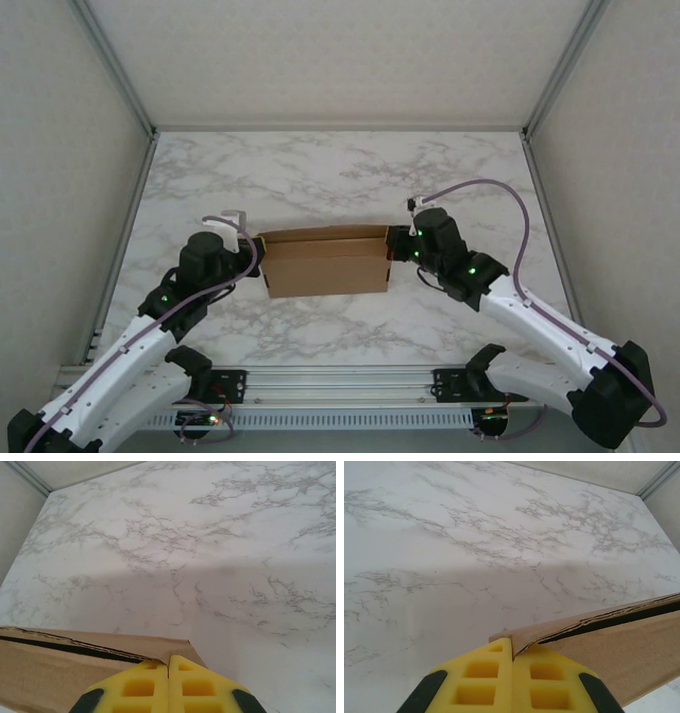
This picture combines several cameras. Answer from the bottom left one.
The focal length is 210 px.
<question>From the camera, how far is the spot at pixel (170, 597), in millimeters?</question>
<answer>327 millimeters.</answer>
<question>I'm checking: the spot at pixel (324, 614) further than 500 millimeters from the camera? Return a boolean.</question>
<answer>False</answer>
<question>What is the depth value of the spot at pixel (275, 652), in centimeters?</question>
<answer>23.6 centimeters.</answer>
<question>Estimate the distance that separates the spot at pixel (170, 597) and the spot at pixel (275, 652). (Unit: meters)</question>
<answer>0.162 meters.</answer>
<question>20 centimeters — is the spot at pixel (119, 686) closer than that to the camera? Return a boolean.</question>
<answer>True</answer>
